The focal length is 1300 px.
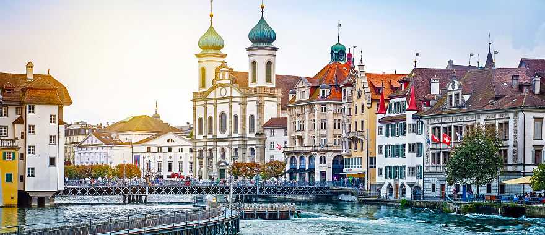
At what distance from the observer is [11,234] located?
60.5m

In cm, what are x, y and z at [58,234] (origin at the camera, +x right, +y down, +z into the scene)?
(-1033, 567, 6281)

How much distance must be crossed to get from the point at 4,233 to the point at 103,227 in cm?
679

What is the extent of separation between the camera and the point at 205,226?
78.4m

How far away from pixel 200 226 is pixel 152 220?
610 centimetres

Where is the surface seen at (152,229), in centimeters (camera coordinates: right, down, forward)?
(-649, 605, 7044)

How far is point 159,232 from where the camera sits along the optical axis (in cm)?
7106

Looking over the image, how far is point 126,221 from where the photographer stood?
69.0 meters

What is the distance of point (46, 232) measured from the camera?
62188 mm

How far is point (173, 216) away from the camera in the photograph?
74.6 metres

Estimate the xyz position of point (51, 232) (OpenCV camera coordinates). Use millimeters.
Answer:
(-10603, 5547, 62469)

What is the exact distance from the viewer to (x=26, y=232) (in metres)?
61.1

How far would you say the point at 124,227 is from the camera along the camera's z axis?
68.6m

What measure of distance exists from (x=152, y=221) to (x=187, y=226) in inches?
150

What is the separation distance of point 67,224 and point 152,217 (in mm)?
5420

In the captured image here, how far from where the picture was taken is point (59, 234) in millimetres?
62906

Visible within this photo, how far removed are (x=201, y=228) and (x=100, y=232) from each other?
13.0 meters
